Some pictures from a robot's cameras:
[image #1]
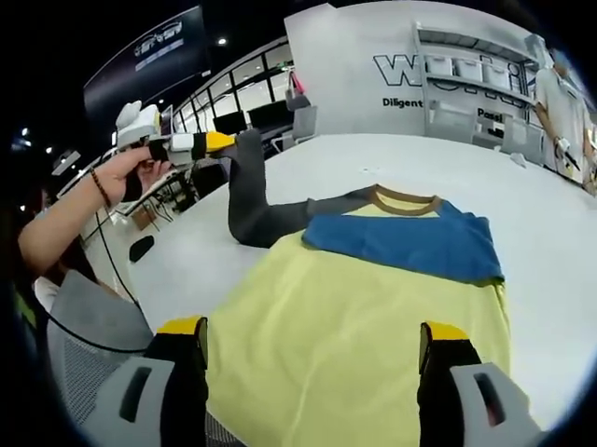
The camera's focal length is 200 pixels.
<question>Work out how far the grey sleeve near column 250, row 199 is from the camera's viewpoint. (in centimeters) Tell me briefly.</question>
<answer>The grey sleeve near column 250, row 199 sits about 31.0 cm away.</answer>
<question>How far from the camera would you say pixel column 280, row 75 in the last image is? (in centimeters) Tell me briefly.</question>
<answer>281.1 cm or so.</answer>
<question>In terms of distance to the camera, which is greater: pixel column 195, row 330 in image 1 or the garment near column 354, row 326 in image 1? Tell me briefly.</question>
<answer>The farther one is the garment near column 354, row 326 in image 1.</answer>
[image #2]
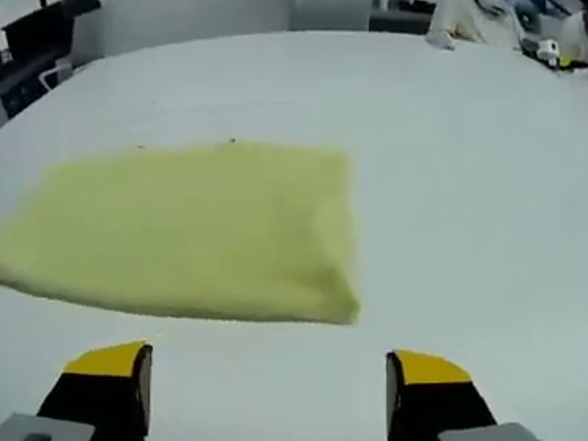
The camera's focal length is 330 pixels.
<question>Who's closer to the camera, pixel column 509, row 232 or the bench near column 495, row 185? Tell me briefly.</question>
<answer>Pixel column 509, row 232 is nearer.</answer>
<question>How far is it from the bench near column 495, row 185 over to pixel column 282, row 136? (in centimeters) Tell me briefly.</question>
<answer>Roughly 25.2 cm.</answer>
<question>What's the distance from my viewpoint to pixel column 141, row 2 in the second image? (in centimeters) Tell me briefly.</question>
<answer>The depth is 205.6 cm.</answer>
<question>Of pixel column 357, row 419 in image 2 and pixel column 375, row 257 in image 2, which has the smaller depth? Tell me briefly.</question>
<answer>Going with pixel column 357, row 419 in image 2.</answer>
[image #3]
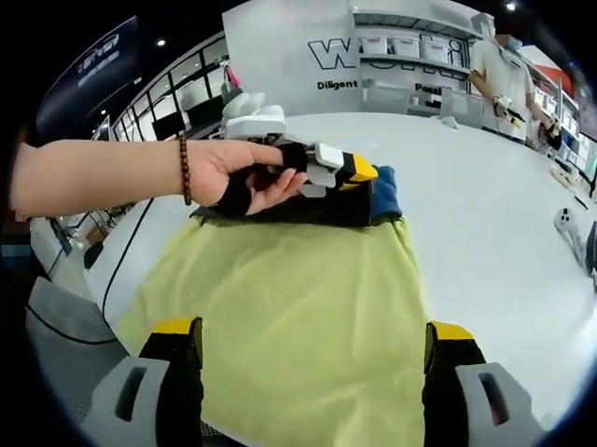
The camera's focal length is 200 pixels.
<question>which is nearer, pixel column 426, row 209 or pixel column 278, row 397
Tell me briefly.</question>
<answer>Pixel column 278, row 397.</answer>
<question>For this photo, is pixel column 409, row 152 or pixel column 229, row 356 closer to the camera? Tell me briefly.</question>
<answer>Going with pixel column 229, row 356.</answer>
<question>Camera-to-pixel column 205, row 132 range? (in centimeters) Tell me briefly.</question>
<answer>196.9 cm.</answer>
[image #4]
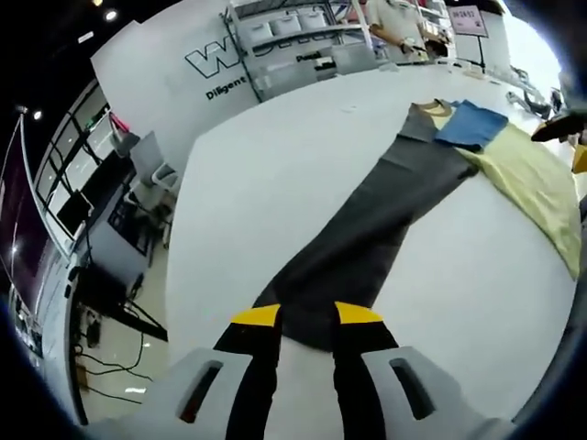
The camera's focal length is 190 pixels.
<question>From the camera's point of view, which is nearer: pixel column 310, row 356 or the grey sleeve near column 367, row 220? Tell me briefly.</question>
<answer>Pixel column 310, row 356, by the look of it.</answer>
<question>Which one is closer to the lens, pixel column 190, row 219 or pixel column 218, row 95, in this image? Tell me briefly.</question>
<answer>I'd say pixel column 190, row 219.</answer>
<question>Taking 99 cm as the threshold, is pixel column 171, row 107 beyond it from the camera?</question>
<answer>yes</answer>
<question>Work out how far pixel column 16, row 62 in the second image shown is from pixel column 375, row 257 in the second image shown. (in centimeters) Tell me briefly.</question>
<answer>~304.5 cm</answer>
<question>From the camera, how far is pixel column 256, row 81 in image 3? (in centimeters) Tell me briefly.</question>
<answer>Maybe 203.6 cm.</answer>
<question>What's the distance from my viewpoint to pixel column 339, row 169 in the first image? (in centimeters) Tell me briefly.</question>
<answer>The depth is 55.3 cm.</answer>
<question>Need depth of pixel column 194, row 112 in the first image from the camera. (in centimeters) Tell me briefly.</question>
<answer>Looks like 414.7 cm.</answer>
